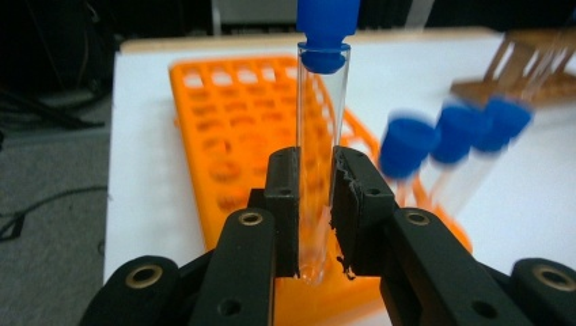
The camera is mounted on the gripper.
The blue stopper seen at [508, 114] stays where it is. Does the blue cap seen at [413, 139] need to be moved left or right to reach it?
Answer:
right
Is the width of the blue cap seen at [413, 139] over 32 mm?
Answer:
Nope.
